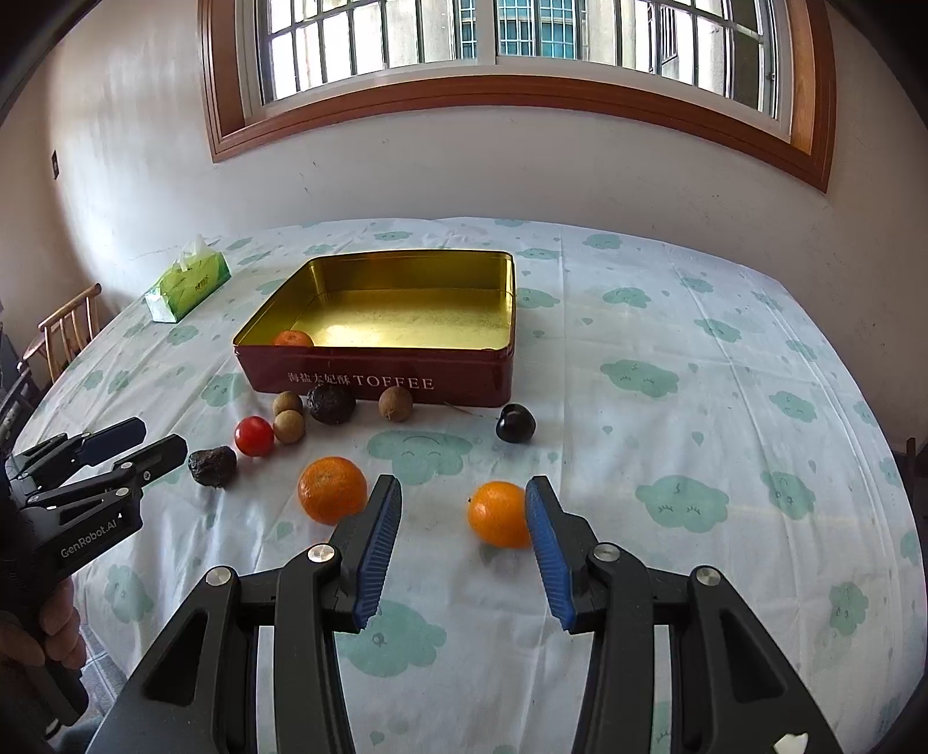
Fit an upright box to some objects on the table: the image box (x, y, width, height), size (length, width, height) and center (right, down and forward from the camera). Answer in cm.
red cherry tomato: [234, 416, 41, 41]; [2.9, 2.2, 2.5]; [-15.1, 4.5, 22.7] cm
dark wrinkled fruit: [496, 404, 40, 39]; [2.4, 1.8, 2.0]; [3.5, 3.4, 23.4] cm
small brown fruit: [273, 409, 33, 35]; [2.5, 1.7, 2.0]; [-12.5, 3.8, 23.7] cm
small brown fruit: [378, 386, 36, 36]; [2.3, 1.7, 2.1]; [-4.8, 2.2, 25.0] cm
dark wrinkled fruit: [307, 383, 49, 42]; [3.1, 2.5, 2.3]; [-9.7, 2.1, 25.2] cm

